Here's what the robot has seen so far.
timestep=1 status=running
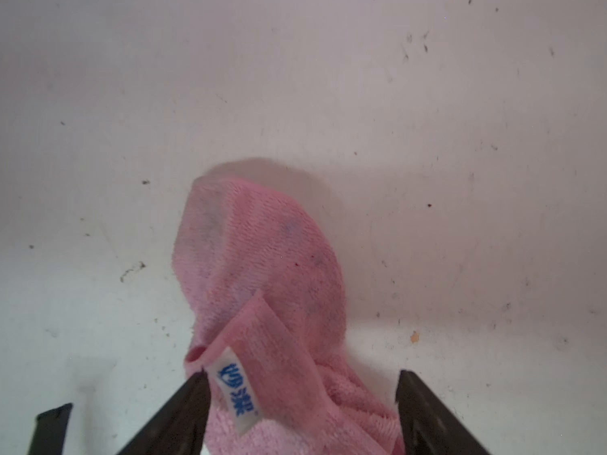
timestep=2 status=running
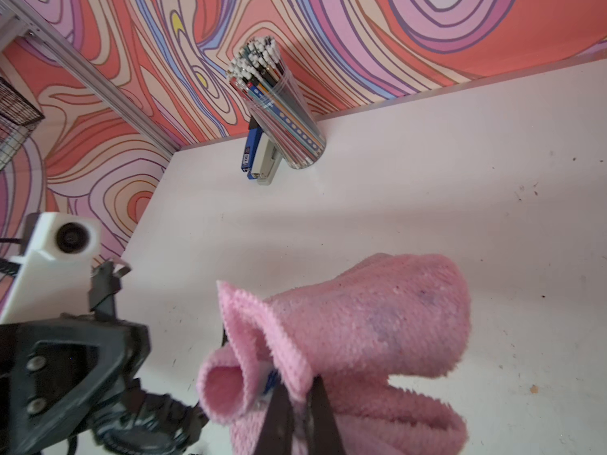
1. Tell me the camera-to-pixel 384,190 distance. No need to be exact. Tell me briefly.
I'd estimate 0.41 m.
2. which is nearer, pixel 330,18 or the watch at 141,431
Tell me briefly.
Should be the watch at 141,431.
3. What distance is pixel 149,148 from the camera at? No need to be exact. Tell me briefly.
I'd estimate 0.79 m.
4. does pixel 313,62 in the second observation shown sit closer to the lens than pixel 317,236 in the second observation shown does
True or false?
false
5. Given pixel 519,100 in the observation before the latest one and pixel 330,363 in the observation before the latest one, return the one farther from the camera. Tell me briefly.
Pixel 519,100 in the observation before the latest one is deeper.
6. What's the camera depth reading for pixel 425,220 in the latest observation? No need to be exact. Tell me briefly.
It's about 0.36 m away.
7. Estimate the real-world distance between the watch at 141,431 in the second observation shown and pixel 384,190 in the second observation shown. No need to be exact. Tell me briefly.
approx 0.37 m
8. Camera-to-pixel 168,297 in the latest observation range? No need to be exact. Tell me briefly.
Its depth is about 0.53 m.
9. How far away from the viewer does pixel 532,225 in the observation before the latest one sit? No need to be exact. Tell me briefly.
That's 0.18 m.
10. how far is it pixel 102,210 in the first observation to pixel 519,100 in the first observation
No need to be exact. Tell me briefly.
The distance is about 0.30 m.
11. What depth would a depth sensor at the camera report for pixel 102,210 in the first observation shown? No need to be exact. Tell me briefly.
That's 0.18 m.
